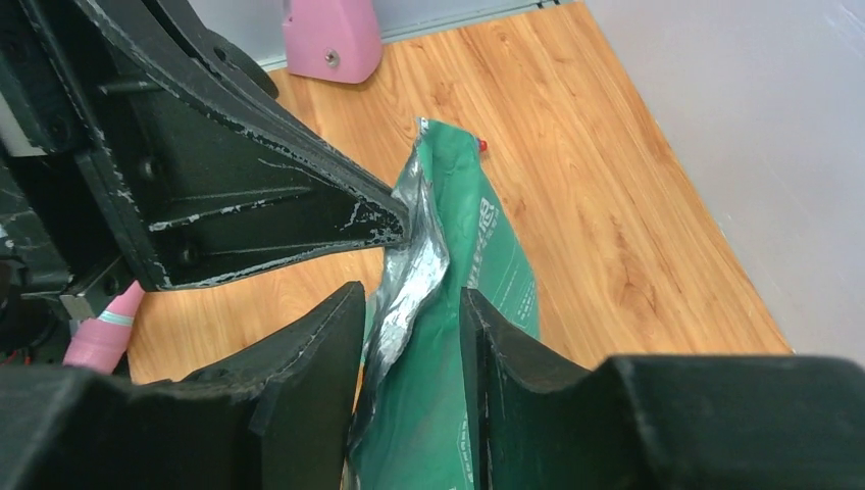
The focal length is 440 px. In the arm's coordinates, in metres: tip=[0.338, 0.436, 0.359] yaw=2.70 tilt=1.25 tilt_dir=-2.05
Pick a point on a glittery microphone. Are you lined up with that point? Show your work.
Glittery microphone: pixel (100, 339)
Spot straight below the gripper: (410, 295)
Error right in the picture ≈ -0.277 m
Error up in the picture ≈ 0.027 m (measured in the arm's xy plane; from this camera angle, the point appears below the landing spot)
Picture right, in the arm's axes = (cos(yaw), sin(yaw)) = (cos(2.70), sin(2.70)) = (-0.904, 0.427)
Picture up, in the arm's axes = (-sin(yaw), cos(yaw)) = (-0.427, -0.904)
Move = error right × picture right + error up × picture up = -0.277 × (-0.904, 0.427) + 0.027 × (-0.427, -0.904) = (0.239, -0.143) m
New position = tip + move = (0.338, 0.436) + (0.239, -0.143) = (0.577, 0.293) m
Length of the move = √(0.239² + (-0.143)²) = 0.279 m
Lined up (within 0.02 m)? 0.279 ≥ 0.02, so no
